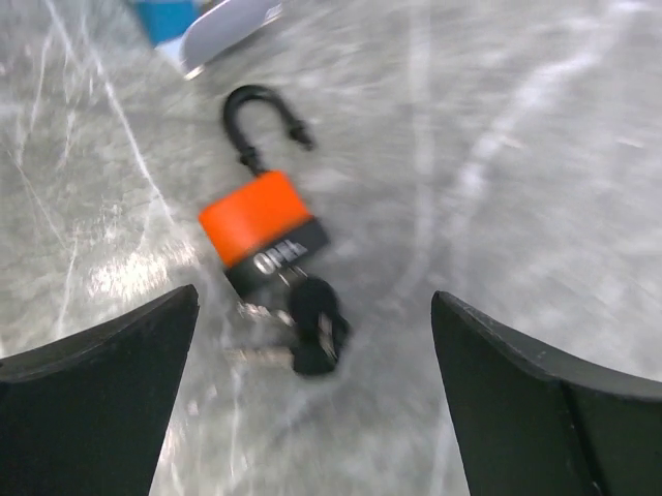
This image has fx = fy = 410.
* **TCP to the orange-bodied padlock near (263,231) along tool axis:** 3 centimetres
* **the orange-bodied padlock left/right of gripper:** Left
